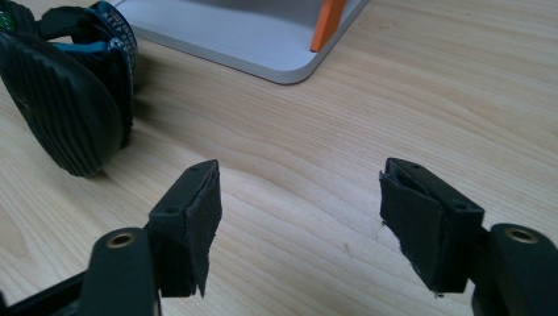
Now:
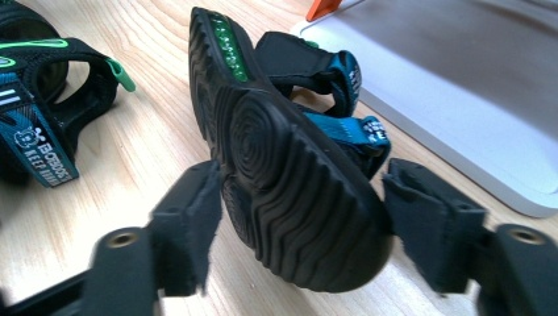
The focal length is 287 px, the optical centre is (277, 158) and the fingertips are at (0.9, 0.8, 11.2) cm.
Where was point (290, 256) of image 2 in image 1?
[63, 141]
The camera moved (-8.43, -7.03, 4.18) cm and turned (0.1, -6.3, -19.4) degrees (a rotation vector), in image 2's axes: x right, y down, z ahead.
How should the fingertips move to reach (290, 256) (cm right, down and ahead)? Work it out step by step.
Same point in image 1: (63, 141)
Lens distortion: small
Without the rotation = (63, 141) rotated by (-0.1, 6.3, 19.4) degrees = (124, 82)
Parallax in y = 82 - 256 = -174 px
Pixels from centre = 82 - 158 = -76 px
Depth = (focal length · move down - pixels from centre · move ahead) / parallax = (287 · (-7.03) - (-76) · 4.18) / (-174) = (-2017.61 - (-317.68)) / (-174) = -1699.93 / (-174) = 9.8 cm
Right of the camera = (x - centre x) · depth / focal length = (290 - 277) · 9.8 / 287 = 0.4 cm
Down from the camera = (y - centre y) · depth / focal length = (256 - 158) · 9.8 / 287 = 3.3 cm
From the fingertips = (right, down, depth) - fingertips = (0.4, 3.3, 9.8) - (0.9, 0.8, 11.2) = (-0.5, 2.5, -1.4) cm
Between the fingers? no
